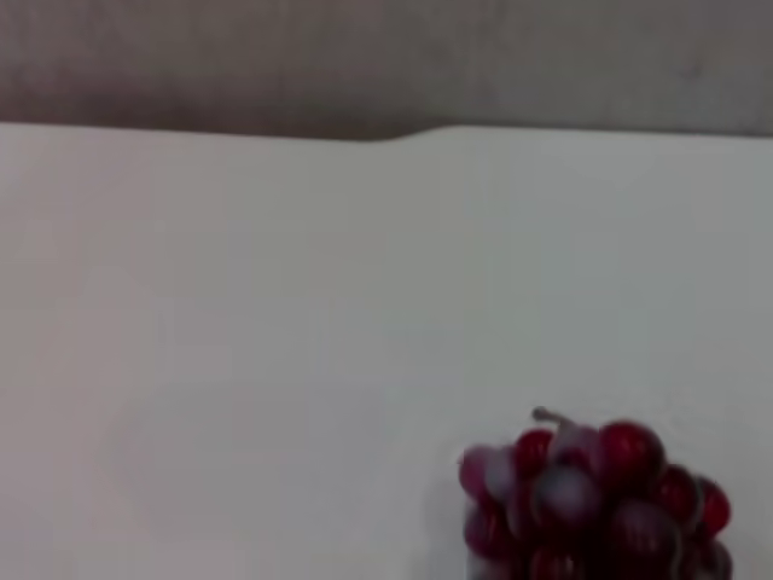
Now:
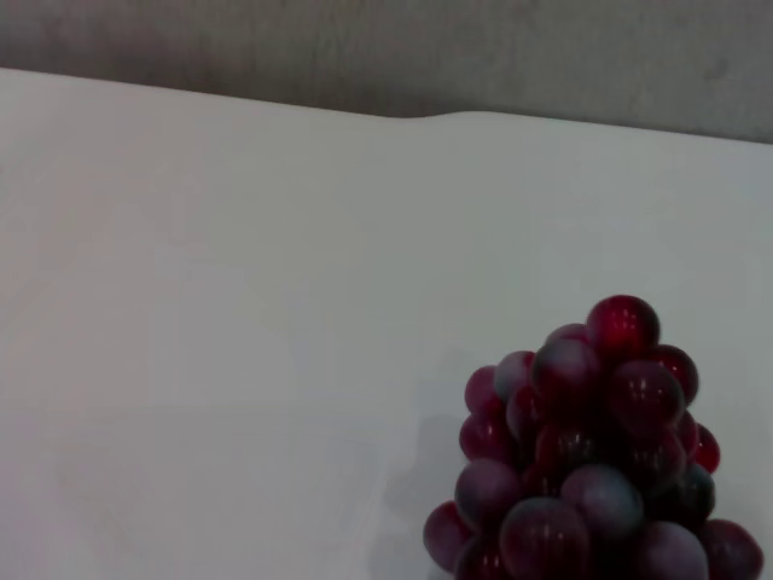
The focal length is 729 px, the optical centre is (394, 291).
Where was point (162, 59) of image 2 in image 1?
[130, 97]
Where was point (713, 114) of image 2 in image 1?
[697, 111]
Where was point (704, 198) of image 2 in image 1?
[692, 205]
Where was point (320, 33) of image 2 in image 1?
[286, 59]
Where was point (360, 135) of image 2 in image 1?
[335, 164]
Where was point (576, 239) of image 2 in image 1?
[559, 263]
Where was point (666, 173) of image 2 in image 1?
[651, 179]
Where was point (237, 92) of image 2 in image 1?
[209, 123]
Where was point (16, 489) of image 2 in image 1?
out of view
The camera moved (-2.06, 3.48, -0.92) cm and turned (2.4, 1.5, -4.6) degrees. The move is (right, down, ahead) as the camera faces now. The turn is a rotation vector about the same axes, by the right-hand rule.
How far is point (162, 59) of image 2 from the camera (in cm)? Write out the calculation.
In image 1: (130, 97)
Lens distortion: small
Without the rotation = (130, 97) rotated by (-2.4, -1.5, 4.6) degrees = (126, 106)
Disparity in y = 106 - 59 = 47 px
Pixels from centre = 106 - 291 = -185 px
Depth = (focal length * move down - pixels from centre * move ahead) / disparity = (729 * 3.48 - (-185) * (-0.92)) / 47 = (2536.92 - 170.2) / 47 = 2366.72 / 47 = 50.4 cm
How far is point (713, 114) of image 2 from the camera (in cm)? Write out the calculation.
In image 1: (697, 111)
Lens distortion: small
Without the rotation = (697, 111) rotated by (-2.4, -1.5, 4.6) degrees = (684, 168)
Disparity in y = 168 - 114 = 54 px
Pixels from centre = 168 - 291 = -123 px
Depth = (focal length * move down - pixels from centre * move ahead) / disparity = (729 * 3.48 - (-123) * (-0.92)) / 54 = (2536.92 - 113.16) / 54 = 2423.76 / 54 = 44.9 cm
